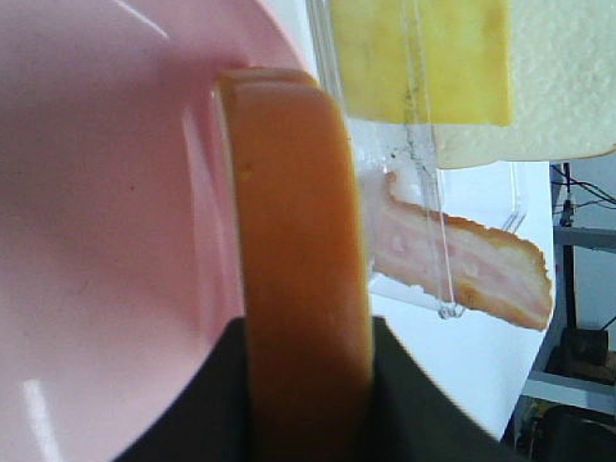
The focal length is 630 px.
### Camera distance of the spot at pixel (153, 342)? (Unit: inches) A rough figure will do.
8

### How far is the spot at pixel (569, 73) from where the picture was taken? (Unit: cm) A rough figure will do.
33

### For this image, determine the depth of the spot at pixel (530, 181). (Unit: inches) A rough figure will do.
24

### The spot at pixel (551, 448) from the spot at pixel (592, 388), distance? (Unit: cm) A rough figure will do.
56

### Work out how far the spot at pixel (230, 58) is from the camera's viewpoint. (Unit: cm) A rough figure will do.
20

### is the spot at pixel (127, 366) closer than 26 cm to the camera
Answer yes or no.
Yes.

